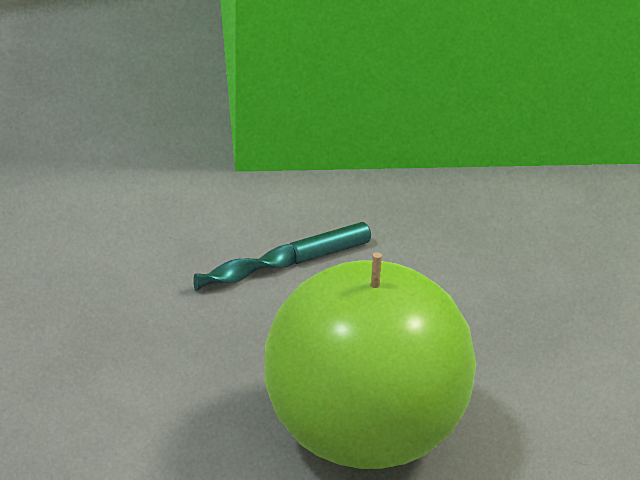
Input: Guess how far the point at (137, 219) is from the lens. No need to be exact.
Output: 50 cm.
Input: From where this photo was taken, how far away is the point at (82, 426)? No need to be exact.
Output: 41 cm.
Input: Judge whether the point at (484, 17) lies more than 84 cm away from the camera.
Output: No.
Input: Okay, the point at (450, 36) versus the point at (292, 369): which one's closer to the camera?
Output: The point at (292, 369).
